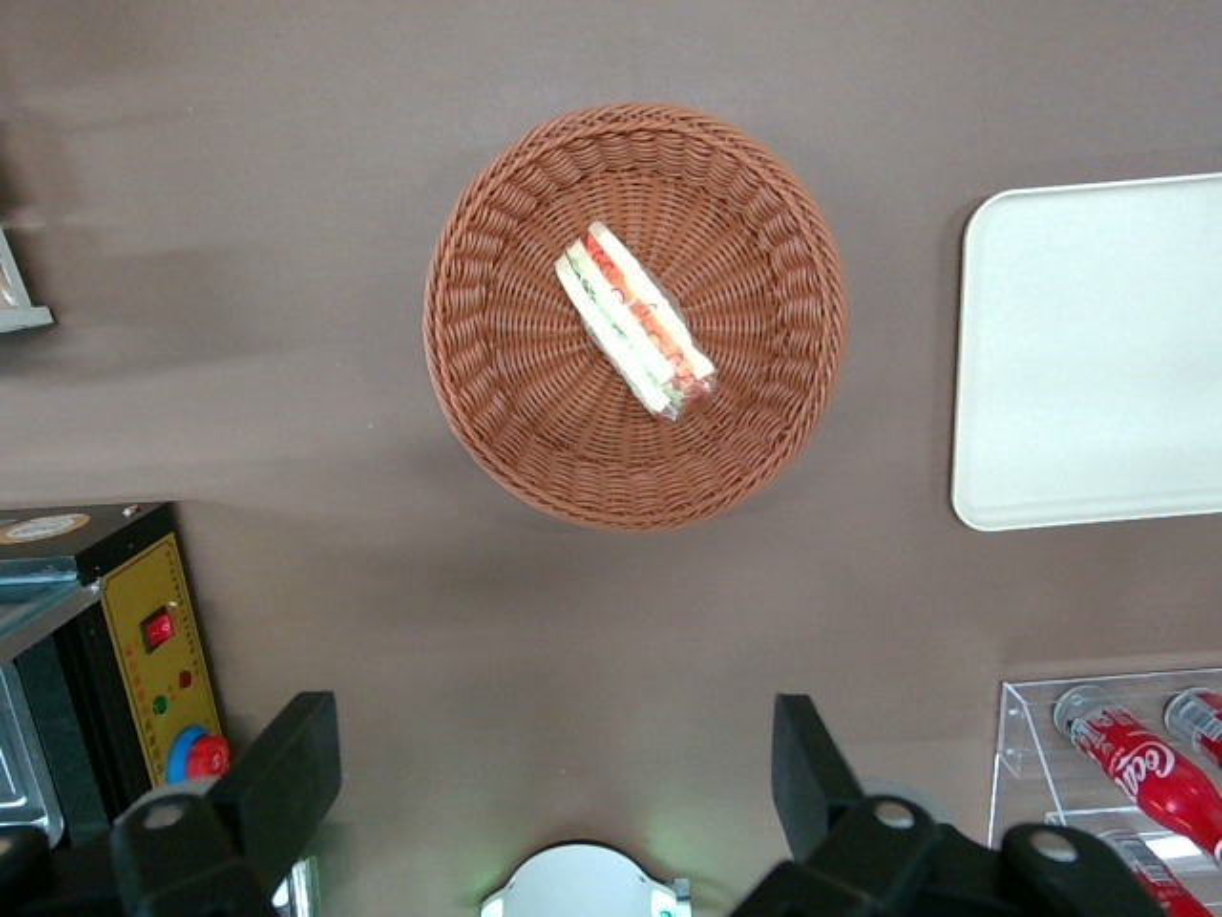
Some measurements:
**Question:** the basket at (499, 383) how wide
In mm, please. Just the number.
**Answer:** 290

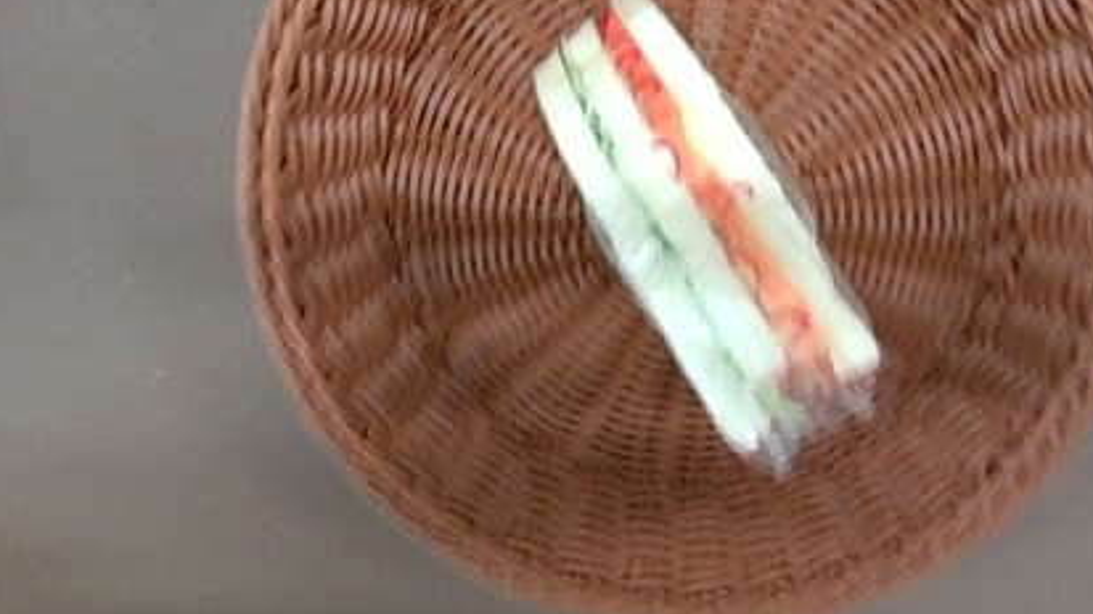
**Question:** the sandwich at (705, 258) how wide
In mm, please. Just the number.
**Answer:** 52

